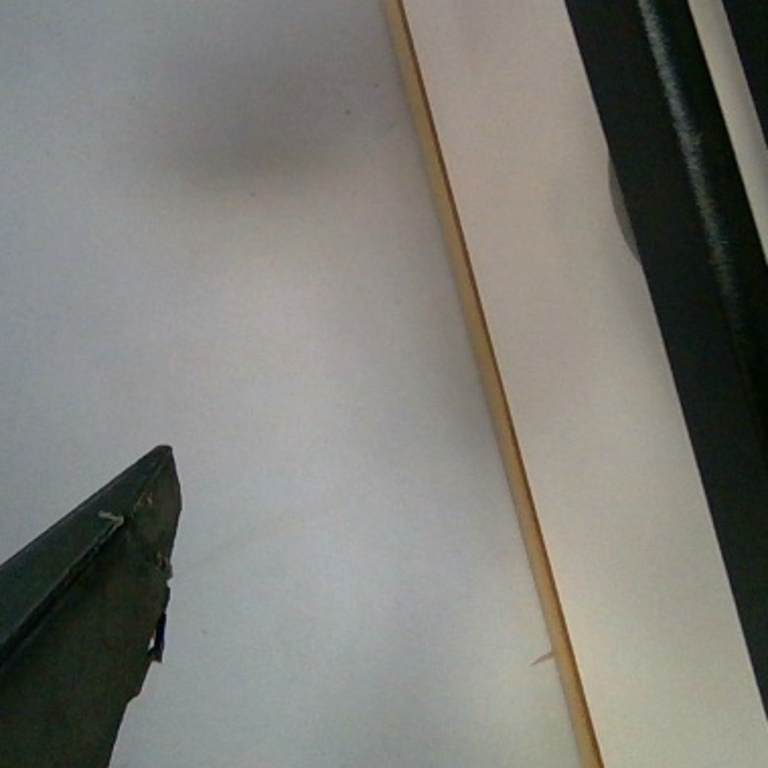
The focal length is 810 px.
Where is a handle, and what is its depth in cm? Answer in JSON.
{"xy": [673, 304], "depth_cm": 8.7}
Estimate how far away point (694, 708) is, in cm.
16.9
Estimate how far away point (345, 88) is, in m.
0.24
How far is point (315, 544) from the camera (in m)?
0.22
